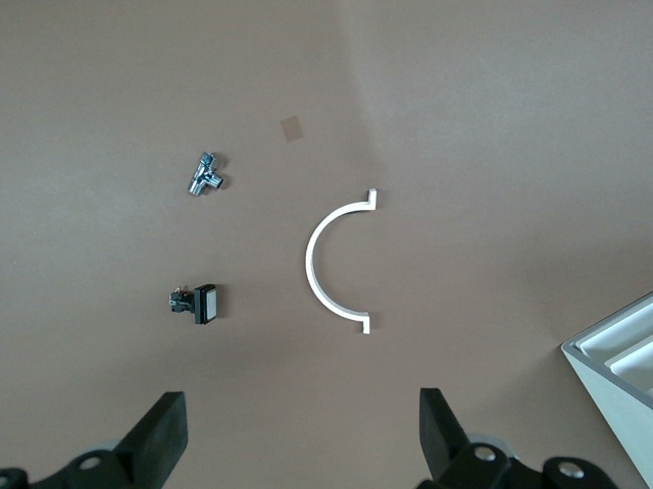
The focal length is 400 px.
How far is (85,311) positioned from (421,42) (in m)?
0.603

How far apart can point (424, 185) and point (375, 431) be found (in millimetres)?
367

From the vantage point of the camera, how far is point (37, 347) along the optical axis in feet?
1.910

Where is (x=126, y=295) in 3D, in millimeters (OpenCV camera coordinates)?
(-295, 68, 569)

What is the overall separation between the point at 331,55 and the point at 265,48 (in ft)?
0.285

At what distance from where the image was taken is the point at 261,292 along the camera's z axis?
1.849 ft

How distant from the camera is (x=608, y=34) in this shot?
19.97 inches

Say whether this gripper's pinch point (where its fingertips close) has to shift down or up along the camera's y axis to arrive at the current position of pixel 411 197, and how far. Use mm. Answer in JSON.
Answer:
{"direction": "up", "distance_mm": 133}

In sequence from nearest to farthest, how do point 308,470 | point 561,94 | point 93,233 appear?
point 561,94 < point 93,233 < point 308,470

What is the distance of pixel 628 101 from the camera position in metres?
0.518

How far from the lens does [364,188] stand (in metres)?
0.541

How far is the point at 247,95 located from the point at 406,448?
55.7cm

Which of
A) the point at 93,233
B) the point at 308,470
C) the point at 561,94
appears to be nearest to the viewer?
the point at 561,94

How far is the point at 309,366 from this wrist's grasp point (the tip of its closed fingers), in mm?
426

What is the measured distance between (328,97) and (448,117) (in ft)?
0.535

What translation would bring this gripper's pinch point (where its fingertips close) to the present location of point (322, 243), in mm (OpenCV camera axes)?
(1, -69, 388)

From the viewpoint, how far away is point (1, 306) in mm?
575

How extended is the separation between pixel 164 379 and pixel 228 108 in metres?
0.402

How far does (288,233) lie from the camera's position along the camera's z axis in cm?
55.2

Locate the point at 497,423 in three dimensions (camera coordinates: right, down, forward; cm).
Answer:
(24.8, 25.8, 58.1)

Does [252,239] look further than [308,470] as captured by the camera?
No

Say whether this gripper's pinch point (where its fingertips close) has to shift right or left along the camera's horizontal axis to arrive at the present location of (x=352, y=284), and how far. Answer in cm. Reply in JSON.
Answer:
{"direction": "right", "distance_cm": 4.2}

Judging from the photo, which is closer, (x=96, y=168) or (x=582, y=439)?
(x=96, y=168)

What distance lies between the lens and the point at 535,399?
57.5 centimetres

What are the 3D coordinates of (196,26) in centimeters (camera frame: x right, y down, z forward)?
(-17.6, -29.3, 51.8)

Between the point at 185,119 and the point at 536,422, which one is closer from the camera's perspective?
the point at 185,119

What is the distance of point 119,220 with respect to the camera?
554 mm
